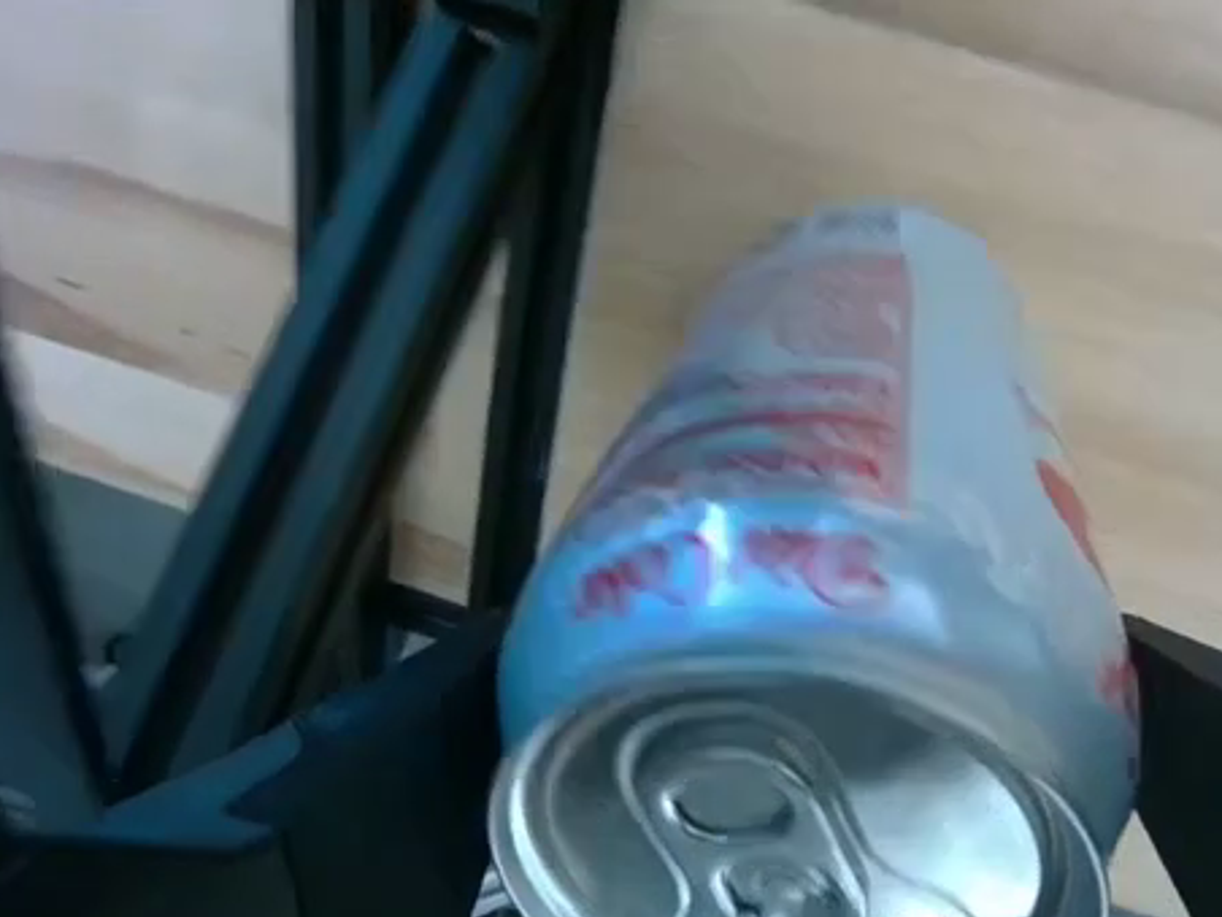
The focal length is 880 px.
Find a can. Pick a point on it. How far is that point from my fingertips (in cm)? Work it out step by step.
Where the fingertips would meet: at (816, 648), depth ≈ 11.0 cm
Can: at (815, 788), depth ≈ 8.2 cm
Forward = object depth - fingertip depth = 8.2 - 11.0 = -2.8 cm
Right of the fingertips ≈ -0.3 cm
Down from the fingertips ≈ 0.9 cm
Straight-line distance = sqrt(forward^2 + right^2 + down^2) = sqrt((-2.8)^2 + (-0.3)^2 + 0.9^2) = 3.0 cm
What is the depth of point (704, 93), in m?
0.160
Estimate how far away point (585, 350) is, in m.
0.191
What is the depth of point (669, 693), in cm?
7.7
